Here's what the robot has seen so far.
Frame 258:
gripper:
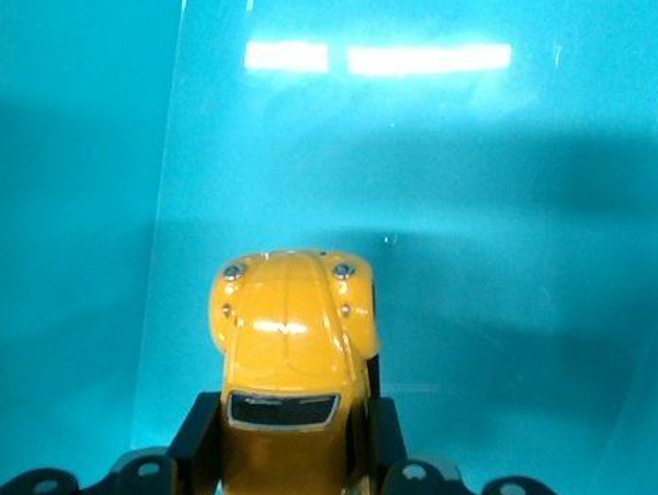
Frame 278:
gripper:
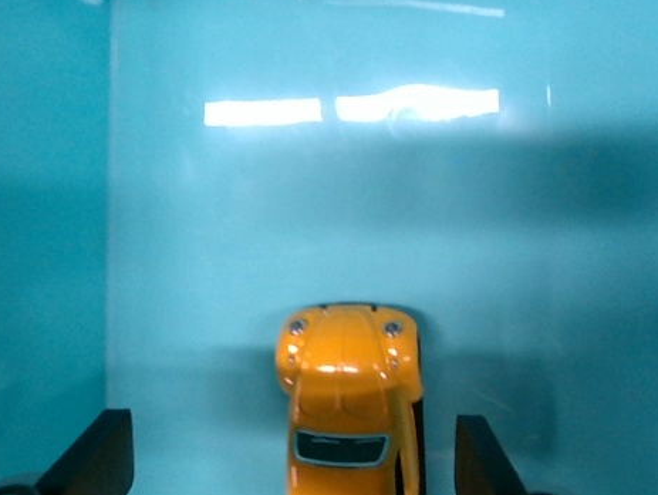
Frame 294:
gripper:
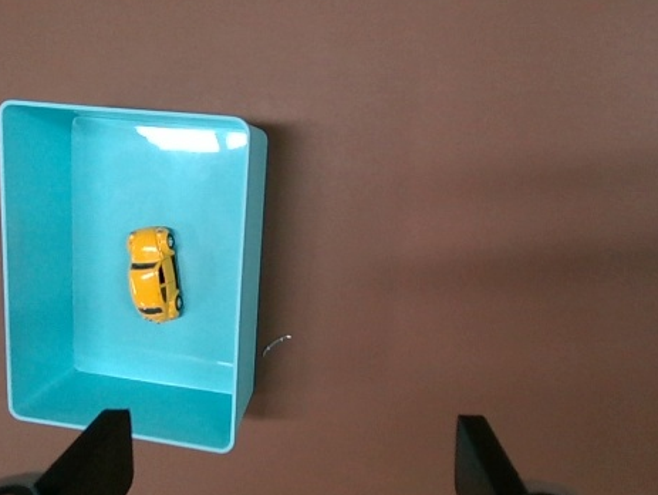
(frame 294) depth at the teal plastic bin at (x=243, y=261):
52.1 cm
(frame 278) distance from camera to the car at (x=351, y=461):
17.4 cm
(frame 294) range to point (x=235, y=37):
56.8 cm
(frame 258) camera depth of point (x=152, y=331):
28.1 cm
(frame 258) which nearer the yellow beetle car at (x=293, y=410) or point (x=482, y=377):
The yellow beetle car at (x=293, y=410)
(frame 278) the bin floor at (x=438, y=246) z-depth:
19.6 cm
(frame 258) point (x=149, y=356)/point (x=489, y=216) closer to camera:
Point (x=489, y=216)
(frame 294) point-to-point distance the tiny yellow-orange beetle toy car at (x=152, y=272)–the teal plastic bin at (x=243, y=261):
12.7 cm
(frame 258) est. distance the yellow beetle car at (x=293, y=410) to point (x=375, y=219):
11.4 cm
